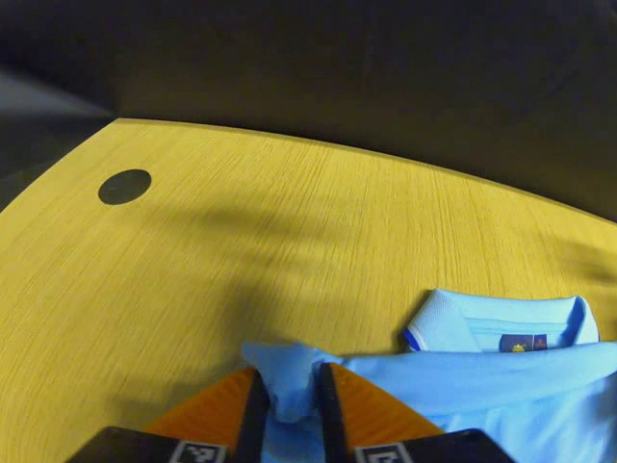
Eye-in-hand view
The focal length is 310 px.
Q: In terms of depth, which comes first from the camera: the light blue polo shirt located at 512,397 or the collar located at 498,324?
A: The light blue polo shirt.
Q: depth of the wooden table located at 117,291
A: Roughly 0.172 m.
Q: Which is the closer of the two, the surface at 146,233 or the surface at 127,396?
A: The surface at 127,396.
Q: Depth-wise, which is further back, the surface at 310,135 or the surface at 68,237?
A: The surface at 310,135.
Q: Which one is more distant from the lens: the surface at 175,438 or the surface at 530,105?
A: The surface at 530,105.
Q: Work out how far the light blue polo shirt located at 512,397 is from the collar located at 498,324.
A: Roughly 0.060 m.
